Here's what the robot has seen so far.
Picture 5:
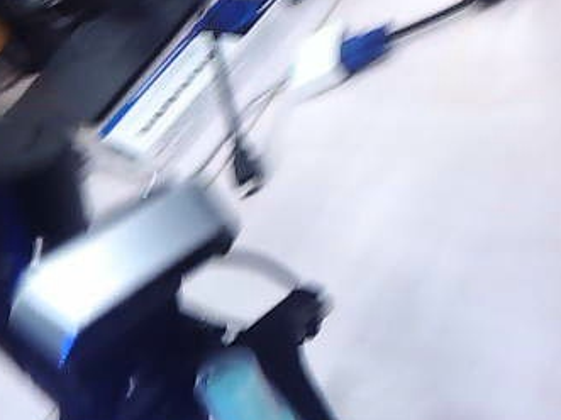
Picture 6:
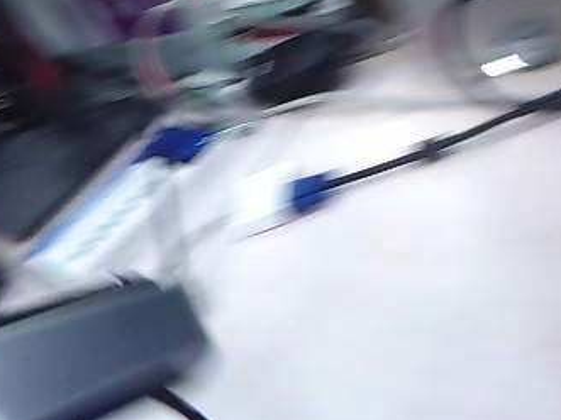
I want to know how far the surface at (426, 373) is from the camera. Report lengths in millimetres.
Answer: 409 mm.
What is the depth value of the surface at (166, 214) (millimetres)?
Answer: 649 mm.
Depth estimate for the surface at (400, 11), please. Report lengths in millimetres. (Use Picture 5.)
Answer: 578 mm.
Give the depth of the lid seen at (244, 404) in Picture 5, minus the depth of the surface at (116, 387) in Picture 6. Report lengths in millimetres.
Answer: 77 mm.
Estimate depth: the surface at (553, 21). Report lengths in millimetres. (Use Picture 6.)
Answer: 542 mm.
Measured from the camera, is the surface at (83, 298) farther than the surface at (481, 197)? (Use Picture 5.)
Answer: No.
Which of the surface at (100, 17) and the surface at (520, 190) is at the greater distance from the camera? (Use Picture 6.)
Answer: The surface at (100, 17).
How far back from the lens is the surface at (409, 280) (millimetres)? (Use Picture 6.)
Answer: 466 mm.
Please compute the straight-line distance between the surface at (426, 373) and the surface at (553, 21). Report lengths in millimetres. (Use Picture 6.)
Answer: 278 mm.
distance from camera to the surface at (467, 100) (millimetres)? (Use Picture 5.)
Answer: 471 mm.
